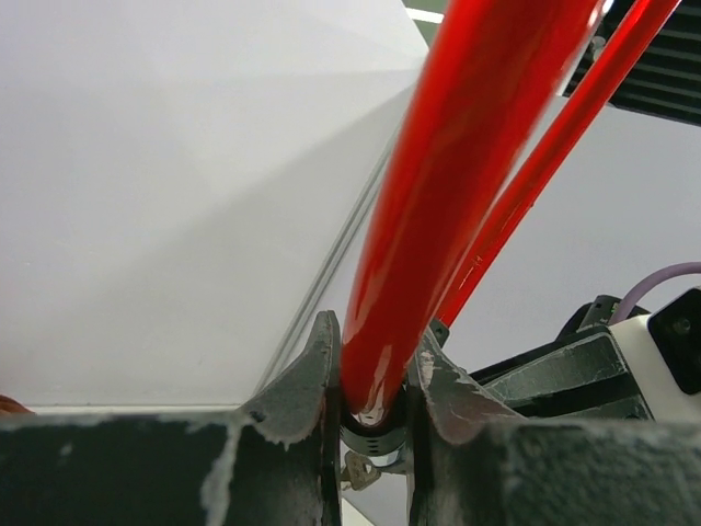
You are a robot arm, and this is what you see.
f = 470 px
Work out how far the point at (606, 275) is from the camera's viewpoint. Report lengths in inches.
Approximately 31.9 in.
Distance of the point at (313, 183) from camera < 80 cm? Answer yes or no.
No
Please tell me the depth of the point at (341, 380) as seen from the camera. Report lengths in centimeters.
9.3 cm.
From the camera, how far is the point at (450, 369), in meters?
0.097 m or so.
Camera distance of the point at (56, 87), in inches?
Estimated at 24.0 in.
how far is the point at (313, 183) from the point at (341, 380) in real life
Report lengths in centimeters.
Around 93.9 cm, point to point.
